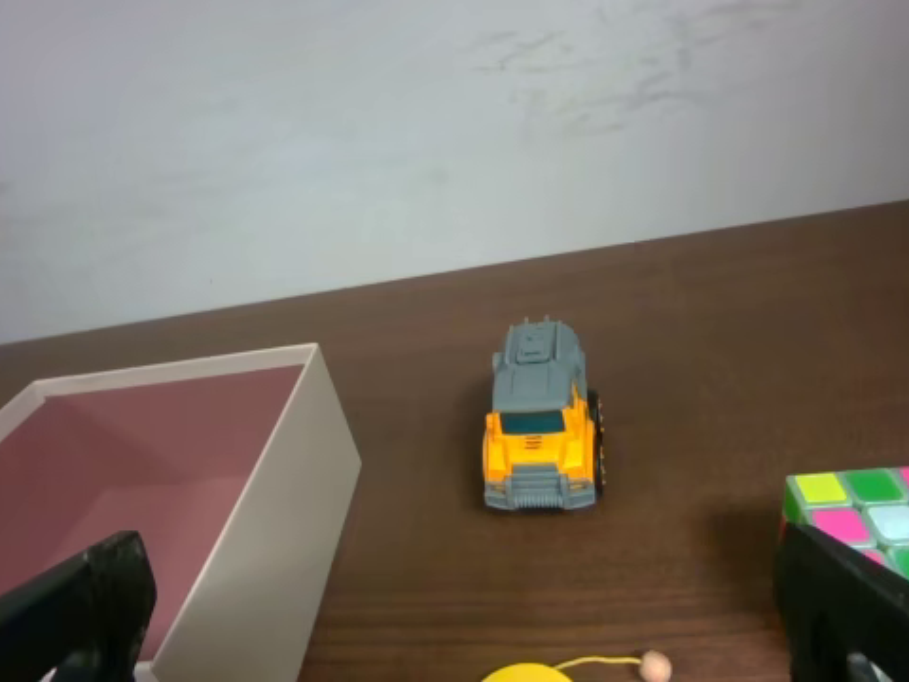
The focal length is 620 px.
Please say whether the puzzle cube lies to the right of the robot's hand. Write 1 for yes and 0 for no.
1
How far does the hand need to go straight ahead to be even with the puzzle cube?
roughly 10.4 centimeters
